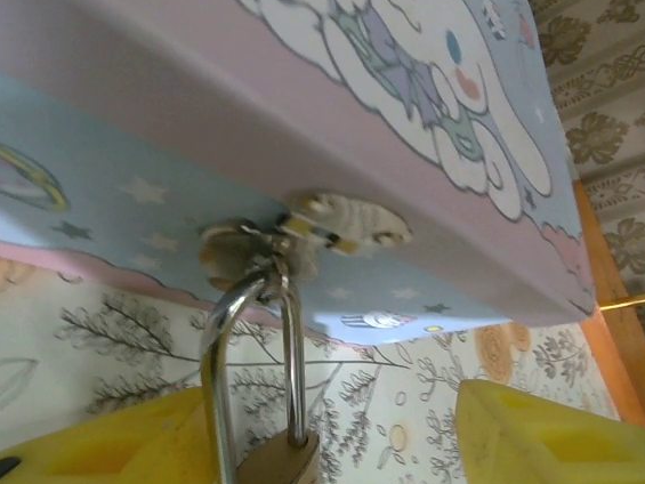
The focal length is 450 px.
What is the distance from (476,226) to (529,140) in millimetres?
52

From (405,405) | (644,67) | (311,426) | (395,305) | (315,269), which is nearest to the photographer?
(315,269)

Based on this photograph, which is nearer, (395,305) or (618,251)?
(395,305)

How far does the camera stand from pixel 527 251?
0.09 metres

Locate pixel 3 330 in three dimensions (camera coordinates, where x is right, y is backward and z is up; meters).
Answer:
(-0.061, -0.085, -0.017)

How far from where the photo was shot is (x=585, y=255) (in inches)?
4.68

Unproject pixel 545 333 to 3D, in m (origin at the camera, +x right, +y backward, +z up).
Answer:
(0.147, -0.289, -0.061)

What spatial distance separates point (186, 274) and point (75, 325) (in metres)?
0.03

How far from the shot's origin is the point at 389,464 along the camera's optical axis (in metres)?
0.15

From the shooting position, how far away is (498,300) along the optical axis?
9.6 cm

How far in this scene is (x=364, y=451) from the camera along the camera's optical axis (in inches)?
5.63

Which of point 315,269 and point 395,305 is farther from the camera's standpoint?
point 395,305

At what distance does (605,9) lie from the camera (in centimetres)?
54.6

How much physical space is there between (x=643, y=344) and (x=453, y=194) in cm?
45.5

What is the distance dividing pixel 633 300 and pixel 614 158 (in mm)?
242

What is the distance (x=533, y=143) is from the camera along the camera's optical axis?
11.3 centimetres

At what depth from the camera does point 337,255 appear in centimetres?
7.9

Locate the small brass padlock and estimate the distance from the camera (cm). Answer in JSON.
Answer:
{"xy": [275, 477], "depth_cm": 9.4}
